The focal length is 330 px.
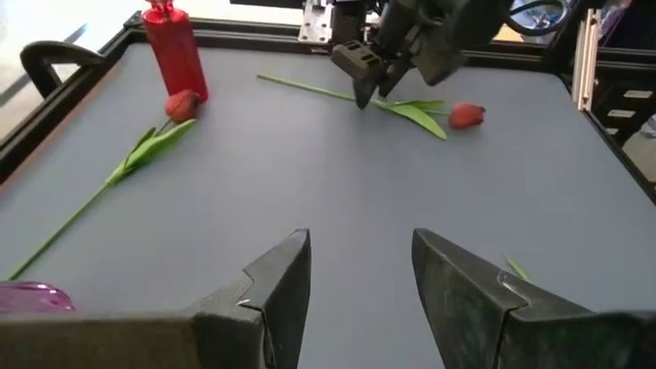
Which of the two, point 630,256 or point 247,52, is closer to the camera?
point 630,256

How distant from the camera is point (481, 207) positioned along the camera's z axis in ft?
1.208

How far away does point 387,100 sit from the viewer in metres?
0.493

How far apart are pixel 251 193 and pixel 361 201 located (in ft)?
0.391

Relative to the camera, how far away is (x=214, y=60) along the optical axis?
0.538 meters

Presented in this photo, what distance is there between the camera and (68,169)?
14.38 inches

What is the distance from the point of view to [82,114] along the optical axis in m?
0.429

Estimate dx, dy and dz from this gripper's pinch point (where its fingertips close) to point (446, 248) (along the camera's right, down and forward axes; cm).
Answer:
(2.0, -0.3, -2.3)

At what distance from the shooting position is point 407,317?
0.919 feet

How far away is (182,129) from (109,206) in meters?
0.120

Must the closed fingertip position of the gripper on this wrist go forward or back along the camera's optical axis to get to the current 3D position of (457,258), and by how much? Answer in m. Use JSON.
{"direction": "back", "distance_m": 0.029}

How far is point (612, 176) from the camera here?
416 millimetres

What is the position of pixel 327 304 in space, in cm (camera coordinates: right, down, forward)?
(-0.3, 10.0, 28.3)

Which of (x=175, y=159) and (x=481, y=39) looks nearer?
(x=481, y=39)

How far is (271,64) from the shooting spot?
0.545 meters

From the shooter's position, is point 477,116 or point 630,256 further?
point 477,116

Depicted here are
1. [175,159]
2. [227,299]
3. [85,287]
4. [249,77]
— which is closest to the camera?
[227,299]

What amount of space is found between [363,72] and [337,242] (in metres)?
0.182

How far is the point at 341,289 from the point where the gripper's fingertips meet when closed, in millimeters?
197

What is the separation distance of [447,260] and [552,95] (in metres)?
0.588

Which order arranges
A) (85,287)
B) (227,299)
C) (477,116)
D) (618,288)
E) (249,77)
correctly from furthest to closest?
(249,77) → (477,116) → (618,288) → (85,287) → (227,299)

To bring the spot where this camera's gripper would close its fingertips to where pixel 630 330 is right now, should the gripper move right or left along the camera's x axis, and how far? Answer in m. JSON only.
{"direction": "right", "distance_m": 0.021}

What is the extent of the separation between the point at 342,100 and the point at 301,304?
42.8 cm

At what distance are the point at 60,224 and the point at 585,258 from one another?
1.706 feet

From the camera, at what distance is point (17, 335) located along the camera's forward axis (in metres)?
0.036

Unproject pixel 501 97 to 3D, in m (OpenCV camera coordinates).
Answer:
(0.269, -0.142, 0.520)

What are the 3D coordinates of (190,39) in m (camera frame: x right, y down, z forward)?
(-0.175, -0.183, 0.407)
